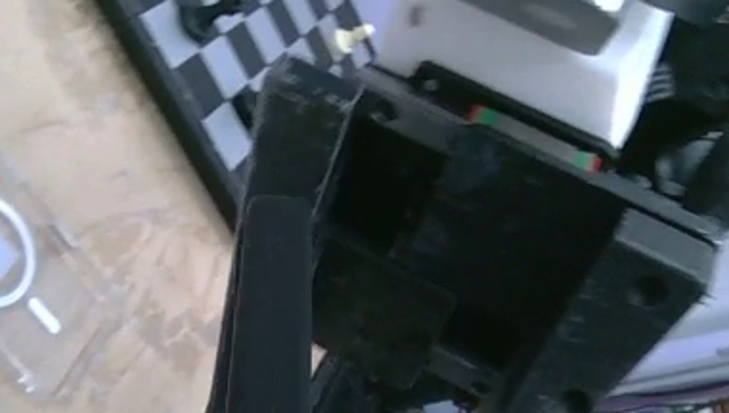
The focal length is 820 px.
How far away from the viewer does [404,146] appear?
0.605ft

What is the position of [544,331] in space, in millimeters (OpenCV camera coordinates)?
(41, 29, 189)

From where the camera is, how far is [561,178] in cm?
17.9

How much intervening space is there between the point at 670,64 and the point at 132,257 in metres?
0.309

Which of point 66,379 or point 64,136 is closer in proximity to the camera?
point 66,379

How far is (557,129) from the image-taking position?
0.184 metres

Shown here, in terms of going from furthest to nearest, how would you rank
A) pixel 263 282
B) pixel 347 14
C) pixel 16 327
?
1. pixel 347 14
2. pixel 16 327
3. pixel 263 282

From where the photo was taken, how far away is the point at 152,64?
0.494 metres

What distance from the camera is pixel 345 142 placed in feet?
0.600

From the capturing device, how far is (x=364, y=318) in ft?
0.690

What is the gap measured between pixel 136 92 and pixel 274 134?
338 mm

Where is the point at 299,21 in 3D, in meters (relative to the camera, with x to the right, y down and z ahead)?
(-0.053, -0.143, 0.669)

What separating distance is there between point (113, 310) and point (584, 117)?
1.021ft

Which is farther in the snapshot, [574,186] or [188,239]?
[188,239]

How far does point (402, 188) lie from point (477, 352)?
4.7 cm

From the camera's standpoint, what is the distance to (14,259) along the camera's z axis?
379 mm

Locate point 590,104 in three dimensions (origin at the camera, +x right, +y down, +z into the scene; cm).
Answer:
(4.7, -2.1, 18.0)

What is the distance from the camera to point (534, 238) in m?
0.187

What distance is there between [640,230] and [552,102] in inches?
1.31

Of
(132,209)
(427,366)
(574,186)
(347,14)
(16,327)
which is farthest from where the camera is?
(347,14)

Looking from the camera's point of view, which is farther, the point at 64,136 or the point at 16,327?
the point at 64,136

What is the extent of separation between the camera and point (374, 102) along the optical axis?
18.3 centimetres

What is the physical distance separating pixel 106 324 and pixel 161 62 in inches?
6.60
